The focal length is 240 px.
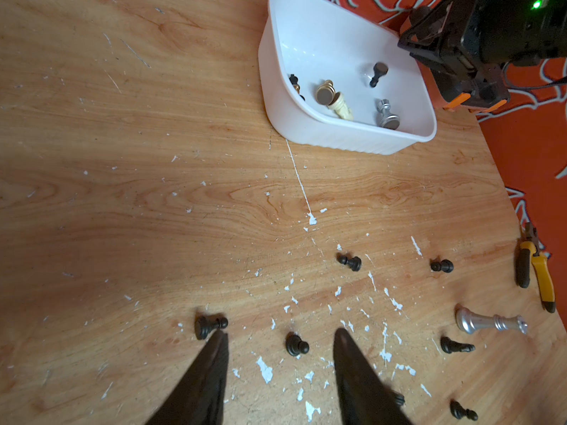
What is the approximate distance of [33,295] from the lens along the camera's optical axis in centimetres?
14.9

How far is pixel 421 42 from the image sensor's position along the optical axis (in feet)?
0.970

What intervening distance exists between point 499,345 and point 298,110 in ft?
1.442

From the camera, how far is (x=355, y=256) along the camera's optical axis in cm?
28.3

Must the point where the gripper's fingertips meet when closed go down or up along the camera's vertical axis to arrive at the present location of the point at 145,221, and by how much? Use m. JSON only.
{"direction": "up", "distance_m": 0.041}

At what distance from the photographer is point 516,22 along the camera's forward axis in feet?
0.714

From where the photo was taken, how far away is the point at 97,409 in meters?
0.150

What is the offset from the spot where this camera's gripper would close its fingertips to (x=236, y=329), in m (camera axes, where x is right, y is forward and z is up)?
(-0.037, 0.104, -0.043)

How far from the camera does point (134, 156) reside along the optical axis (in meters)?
0.198

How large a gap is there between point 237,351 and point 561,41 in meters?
0.367

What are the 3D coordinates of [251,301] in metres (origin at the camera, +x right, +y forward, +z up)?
(-0.028, 0.212, -0.073)

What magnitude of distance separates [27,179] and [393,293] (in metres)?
0.358

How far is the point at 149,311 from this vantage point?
175 millimetres

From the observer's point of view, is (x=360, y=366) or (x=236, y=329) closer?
(x=360, y=366)

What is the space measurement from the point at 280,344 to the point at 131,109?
9.25 inches

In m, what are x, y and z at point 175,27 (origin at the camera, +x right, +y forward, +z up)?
(-0.116, 0.250, 0.188)

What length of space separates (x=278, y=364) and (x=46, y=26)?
33.1cm

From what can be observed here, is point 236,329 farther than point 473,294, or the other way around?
point 473,294

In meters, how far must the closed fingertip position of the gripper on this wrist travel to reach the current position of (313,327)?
0.151

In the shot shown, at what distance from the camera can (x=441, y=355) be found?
304 mm

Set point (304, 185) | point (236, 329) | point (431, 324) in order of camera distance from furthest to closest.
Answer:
point (431, 324)
point (304, 185)
point (236, 329)

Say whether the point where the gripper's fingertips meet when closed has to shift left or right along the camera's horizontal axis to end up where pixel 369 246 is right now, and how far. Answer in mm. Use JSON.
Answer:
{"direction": "right", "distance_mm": 107}

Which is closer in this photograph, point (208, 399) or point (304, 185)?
point (208, 399)

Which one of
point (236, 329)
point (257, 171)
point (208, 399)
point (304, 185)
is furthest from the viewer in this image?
point (304, 185)

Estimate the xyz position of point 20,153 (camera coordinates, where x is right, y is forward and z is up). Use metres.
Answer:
(-0.185, 0.163, 0.039)

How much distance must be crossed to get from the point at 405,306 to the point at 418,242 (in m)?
0.092

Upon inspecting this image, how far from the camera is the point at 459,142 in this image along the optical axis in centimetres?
49.6
